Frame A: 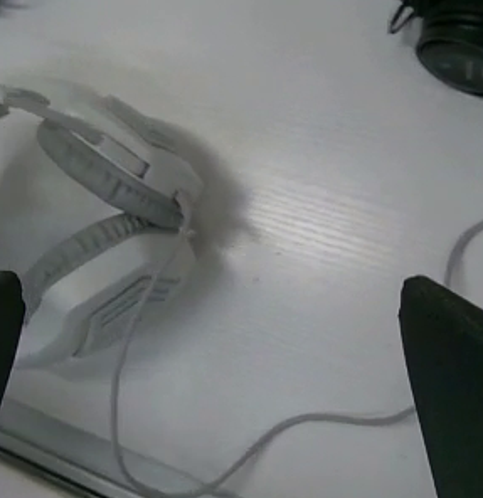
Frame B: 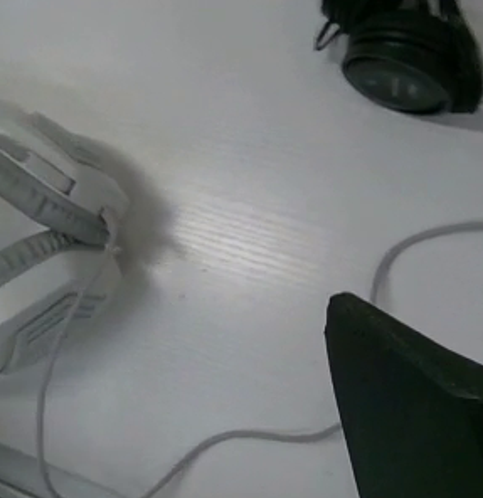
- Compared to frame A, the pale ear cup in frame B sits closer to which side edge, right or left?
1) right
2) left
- 2
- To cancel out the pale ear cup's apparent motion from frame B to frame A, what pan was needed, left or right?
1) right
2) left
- 1
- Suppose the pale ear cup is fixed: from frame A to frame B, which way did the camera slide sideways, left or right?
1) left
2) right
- 2
